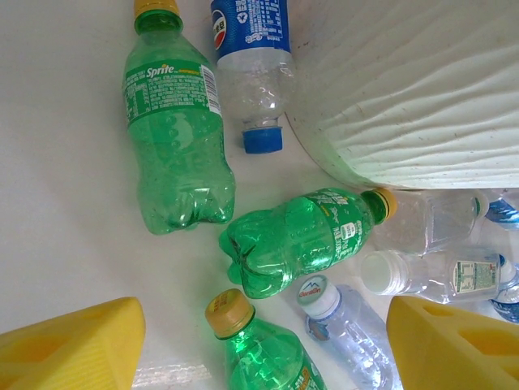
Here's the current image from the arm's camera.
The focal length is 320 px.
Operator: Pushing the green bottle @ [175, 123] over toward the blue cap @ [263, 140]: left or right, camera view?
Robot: right
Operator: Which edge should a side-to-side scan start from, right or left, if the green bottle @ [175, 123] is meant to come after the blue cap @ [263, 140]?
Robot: right
